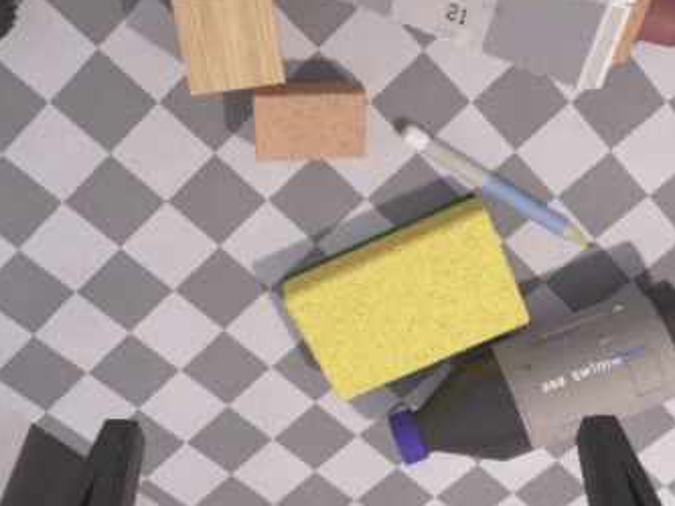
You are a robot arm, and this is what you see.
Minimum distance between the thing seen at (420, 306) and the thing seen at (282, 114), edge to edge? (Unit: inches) approx. 1.9 inches
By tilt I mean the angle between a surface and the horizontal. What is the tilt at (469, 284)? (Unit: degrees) approx. 0°
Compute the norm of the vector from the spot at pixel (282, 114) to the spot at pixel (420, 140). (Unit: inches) approx. 2.8 inches
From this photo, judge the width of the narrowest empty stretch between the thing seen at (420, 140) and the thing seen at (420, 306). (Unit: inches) approx. 0.2 inches
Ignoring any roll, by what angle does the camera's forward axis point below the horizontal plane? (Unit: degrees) approx. 64°
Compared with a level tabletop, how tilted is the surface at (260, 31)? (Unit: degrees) approx. 0°
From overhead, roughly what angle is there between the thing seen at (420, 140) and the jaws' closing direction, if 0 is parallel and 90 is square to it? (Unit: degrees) approx. 33°
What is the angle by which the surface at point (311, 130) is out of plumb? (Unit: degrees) approx. 90°
